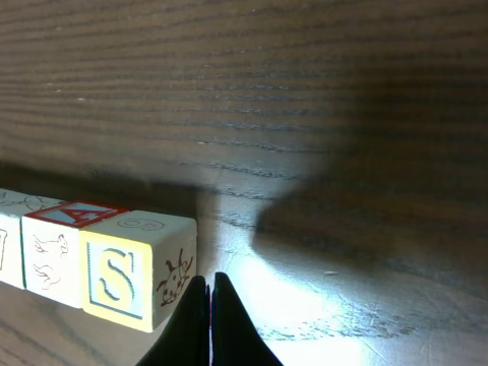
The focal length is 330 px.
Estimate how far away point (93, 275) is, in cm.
10.7
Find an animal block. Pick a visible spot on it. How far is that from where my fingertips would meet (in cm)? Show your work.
Where the fingertips would meet: at (203, 302), depth ≈ 9.5 cm
Animal block: at (52, 224), depth ≈ 11.2 cm
Forward = object depth - fingertip depth = 11.2 - 9.5 = 1.7 cm
Right of the fingertips ≈ -5.2 cm
Down from the fingertips ≈ -2.0 cm
Distance = sqrt(forward^2 + right^2 + down^2) = sqrt(1.7^2 + (-5.2)^2 + (-2.0)^2) = 5.8 cm
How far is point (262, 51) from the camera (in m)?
0.105
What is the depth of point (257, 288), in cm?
11.8
